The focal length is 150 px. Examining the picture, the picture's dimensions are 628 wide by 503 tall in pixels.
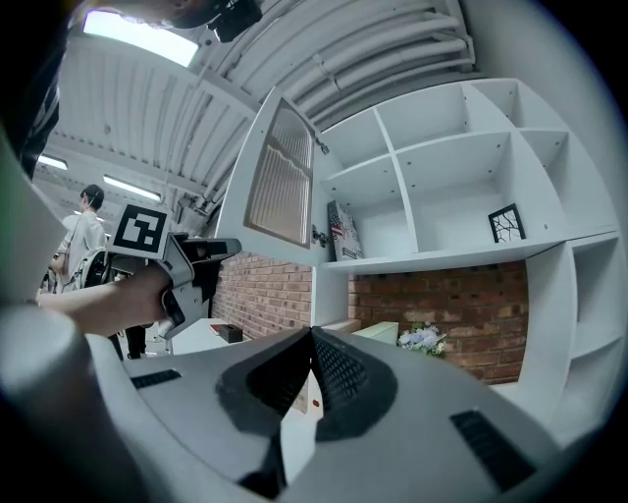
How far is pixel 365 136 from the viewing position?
0.566 metres

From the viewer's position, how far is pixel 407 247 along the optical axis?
0.502 m

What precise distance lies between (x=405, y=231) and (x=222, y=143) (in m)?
2.266

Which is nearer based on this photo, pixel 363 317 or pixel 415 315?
pixel 415 315

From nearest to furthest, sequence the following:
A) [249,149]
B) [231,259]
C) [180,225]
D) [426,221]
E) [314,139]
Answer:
[249,149]
[426,221]
[314,139]
[231,259]
[180,225]

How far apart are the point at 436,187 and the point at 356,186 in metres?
0.319

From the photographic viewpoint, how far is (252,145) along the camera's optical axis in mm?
314

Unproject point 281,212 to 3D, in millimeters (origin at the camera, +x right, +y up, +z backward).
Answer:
(-84, 105, -370)

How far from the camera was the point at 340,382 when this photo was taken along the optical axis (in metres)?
0.069

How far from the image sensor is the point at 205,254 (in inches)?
7.06

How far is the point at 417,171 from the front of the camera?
399 millimetres

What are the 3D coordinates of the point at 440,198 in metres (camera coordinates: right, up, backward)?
(0.484, 0.208, -0.446)

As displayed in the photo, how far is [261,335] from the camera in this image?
3.294 feet

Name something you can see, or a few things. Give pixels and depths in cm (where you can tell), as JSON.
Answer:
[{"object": "person", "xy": [86, 236]}, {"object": "door", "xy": [280, 177], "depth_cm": 37.8}]

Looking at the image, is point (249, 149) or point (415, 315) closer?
point (249, 149)

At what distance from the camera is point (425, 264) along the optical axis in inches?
13.75

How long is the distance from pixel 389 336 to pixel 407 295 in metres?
0.217

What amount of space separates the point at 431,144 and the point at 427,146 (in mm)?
13
